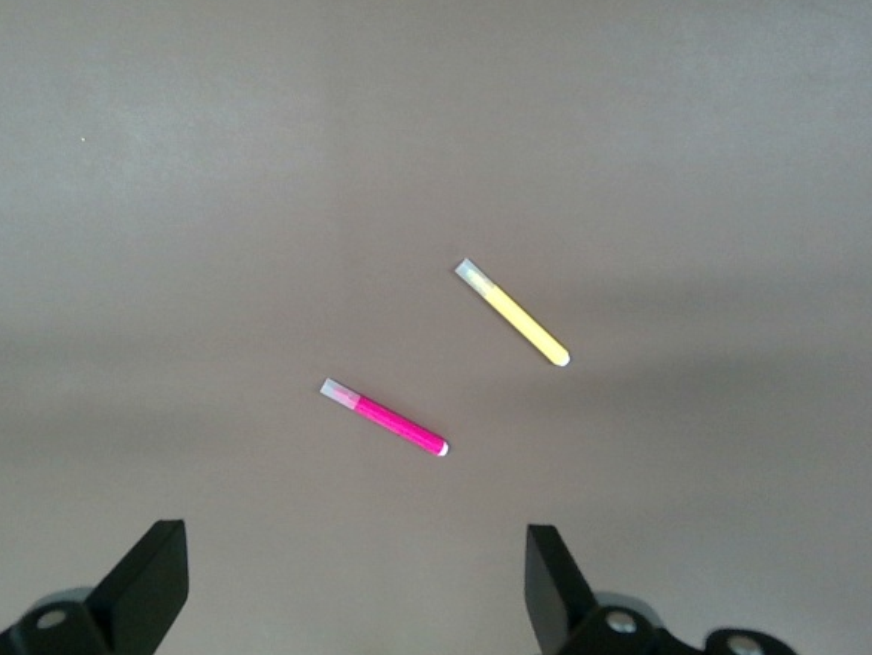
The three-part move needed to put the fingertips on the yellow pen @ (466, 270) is 73 mm right, 70 mm up and 357 mm forward.
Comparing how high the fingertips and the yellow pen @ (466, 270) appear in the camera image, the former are lower.
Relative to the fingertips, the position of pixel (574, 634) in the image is lower.
